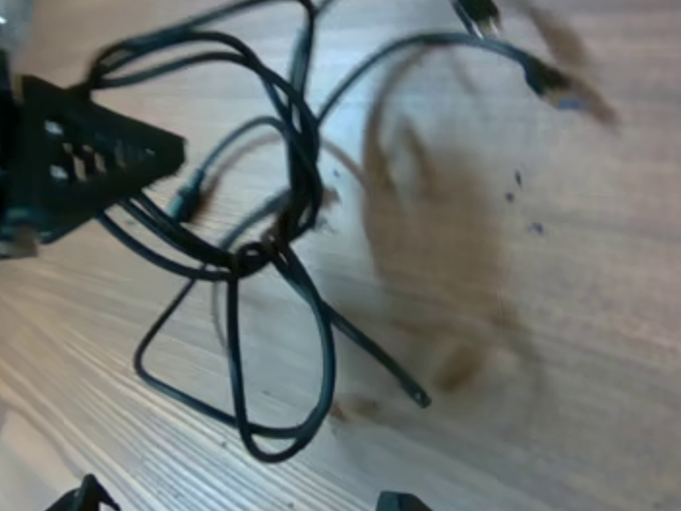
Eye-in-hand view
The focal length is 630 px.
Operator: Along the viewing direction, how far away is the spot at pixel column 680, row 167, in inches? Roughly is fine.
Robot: approx. 12 in
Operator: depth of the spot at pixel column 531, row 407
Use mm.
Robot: approx. 323 mm
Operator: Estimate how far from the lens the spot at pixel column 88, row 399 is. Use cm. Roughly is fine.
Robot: approx. 53 cm
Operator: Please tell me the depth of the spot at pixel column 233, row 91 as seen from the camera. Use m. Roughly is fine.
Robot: approx. 0.46 m
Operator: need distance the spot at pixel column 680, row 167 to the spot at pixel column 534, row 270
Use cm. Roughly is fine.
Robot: approx. 7 cm
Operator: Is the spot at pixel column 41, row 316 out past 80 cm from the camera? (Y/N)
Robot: N
